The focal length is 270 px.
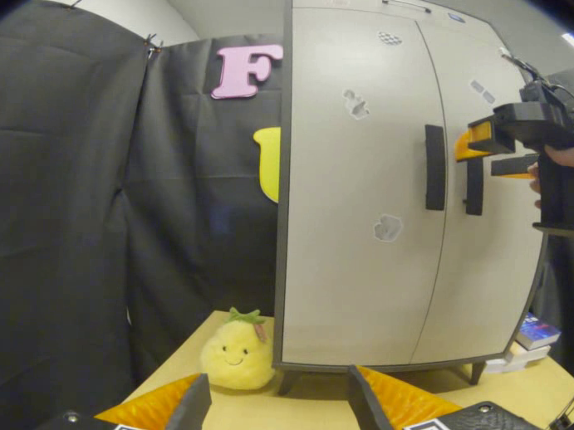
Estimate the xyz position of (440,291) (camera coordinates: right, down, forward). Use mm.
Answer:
(265, 140, 380)

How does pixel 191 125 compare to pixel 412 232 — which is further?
pixel 191 125

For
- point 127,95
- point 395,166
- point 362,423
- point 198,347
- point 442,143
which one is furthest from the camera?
point 127,95

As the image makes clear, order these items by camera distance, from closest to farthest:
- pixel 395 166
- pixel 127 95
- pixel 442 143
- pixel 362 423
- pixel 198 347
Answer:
pixel 362 423 < pixel 442 143 < pixel 395 166 < pixel 198 347 < pixel 127 95

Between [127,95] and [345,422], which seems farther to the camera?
[127,95]

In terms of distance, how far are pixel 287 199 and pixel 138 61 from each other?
43.06 inches

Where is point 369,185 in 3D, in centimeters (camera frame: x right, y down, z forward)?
(12.6, -5.3, 39.3)

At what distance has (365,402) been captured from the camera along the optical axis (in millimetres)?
94

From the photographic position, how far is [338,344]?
41.7 cm

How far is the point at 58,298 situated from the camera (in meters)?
0.53

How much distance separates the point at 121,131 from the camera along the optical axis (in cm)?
82.7

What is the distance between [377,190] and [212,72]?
3.120 feet

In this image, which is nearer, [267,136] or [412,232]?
[412,232]

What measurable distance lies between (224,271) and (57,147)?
30.81 inches

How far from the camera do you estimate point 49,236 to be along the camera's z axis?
533 mm

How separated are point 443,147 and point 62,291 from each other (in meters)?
1.00

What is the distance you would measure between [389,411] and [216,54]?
1295 millimetres

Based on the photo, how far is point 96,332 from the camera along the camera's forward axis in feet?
2.14

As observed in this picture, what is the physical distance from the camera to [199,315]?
37.99 inches

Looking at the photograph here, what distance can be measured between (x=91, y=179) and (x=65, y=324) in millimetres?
547

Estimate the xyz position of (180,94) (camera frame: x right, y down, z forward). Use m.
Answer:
(-0.416, -0.570, 0.912)

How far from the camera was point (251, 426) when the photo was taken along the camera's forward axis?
341 mm

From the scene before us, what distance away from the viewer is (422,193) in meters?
0.38
